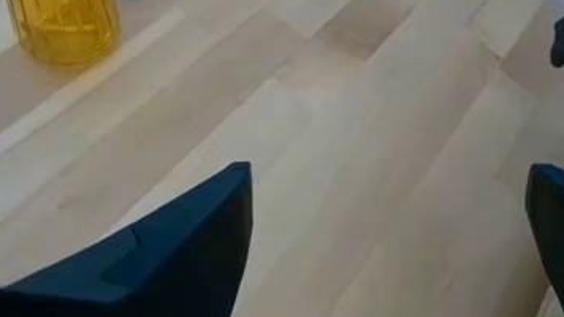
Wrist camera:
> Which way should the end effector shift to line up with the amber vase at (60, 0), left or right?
The amber vase at (60, 0)? left.
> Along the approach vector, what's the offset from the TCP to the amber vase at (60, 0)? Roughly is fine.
About 8 inches, forward only.
